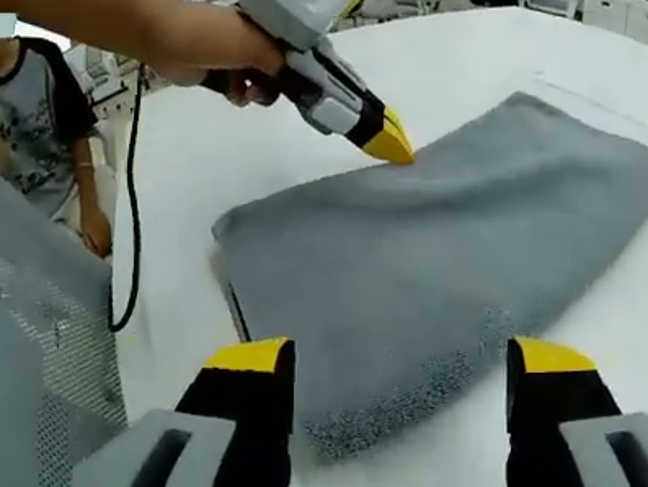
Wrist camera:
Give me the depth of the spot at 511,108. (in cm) approx. 29.1 centimetres
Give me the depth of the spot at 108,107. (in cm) approx. 320.5 centimetres
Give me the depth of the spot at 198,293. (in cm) approx. 23.4 centimetres
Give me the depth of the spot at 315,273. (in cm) approx. 20.3 centimetres
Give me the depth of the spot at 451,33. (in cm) approx. 59.6 centimetres
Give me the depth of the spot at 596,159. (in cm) approx. 20.5 centimetres
